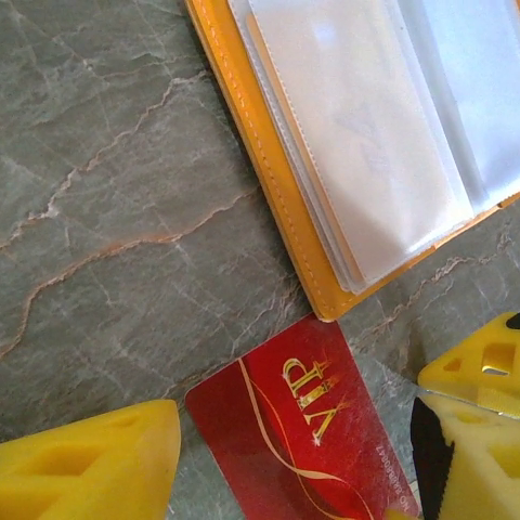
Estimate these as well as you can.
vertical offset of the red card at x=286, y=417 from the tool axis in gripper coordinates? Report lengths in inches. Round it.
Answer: It's 1 in down in the gripper's frame.
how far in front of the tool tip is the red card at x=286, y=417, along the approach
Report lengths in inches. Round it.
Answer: The red card at x=286, y=417: 1 in.
